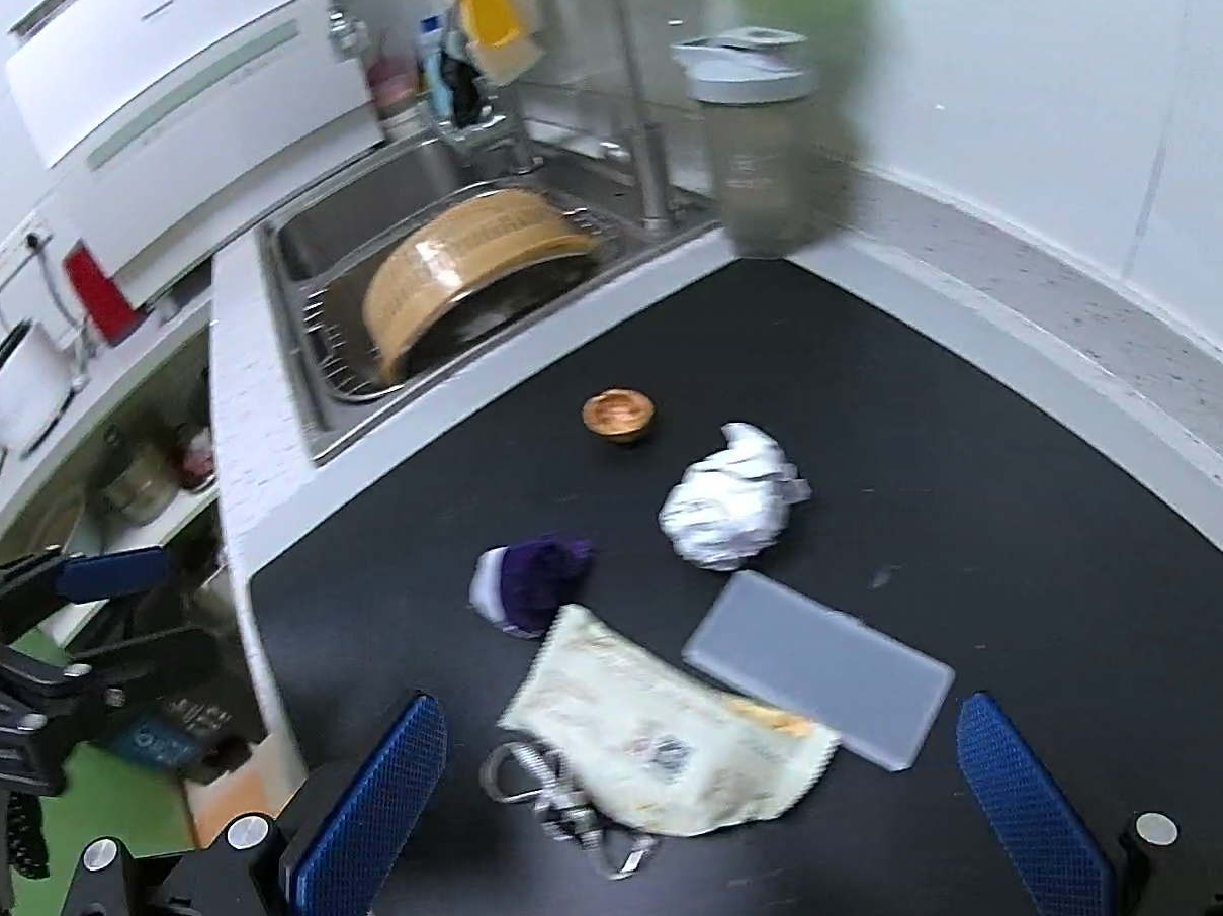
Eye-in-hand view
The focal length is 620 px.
direction to move the silvery strip to reach the grey flat plastic case located at (818, 669), left or right: right
To reach the crumpled white paper ball, the purple-and-white wrapper located at (530, 583) would have to move horizontally in the image, toward the right.
The purple-and-white wrapper located at (530, 583) sits, compared with the grey shaker bottle, to the left in the photo.
